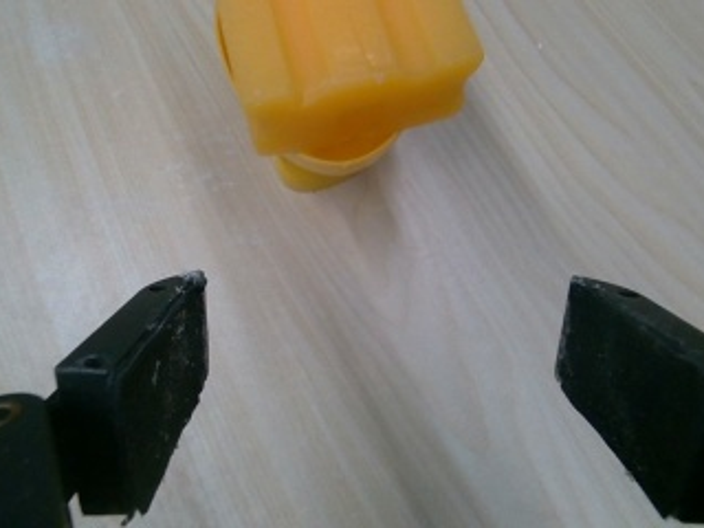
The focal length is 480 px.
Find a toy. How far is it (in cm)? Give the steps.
Pixel: (346, 78)
Edge pixels: (238, 95), (463, 95)
Span in the image = 463 - 238 = 225 px
Real span ~ 6.6 cm
Distance = focal length * real span / span in the image = 480 * 6.6 / 225 = 14.1 cm
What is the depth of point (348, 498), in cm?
17.7
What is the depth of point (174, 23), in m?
0.242
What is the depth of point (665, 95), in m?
0.225
